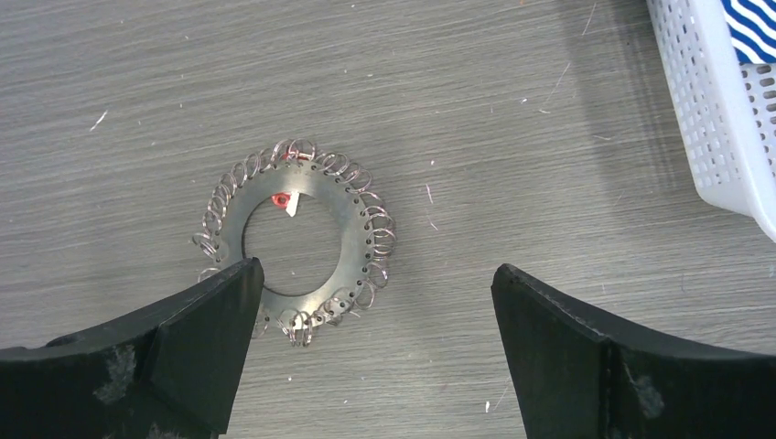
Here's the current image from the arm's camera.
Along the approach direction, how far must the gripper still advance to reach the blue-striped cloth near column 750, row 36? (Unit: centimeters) Around 19.8 centimetres.
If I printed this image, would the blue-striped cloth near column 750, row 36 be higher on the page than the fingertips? Yes.
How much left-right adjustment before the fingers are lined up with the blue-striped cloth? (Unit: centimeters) 26.4 centimetres right.
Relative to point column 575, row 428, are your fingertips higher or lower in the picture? Higher.
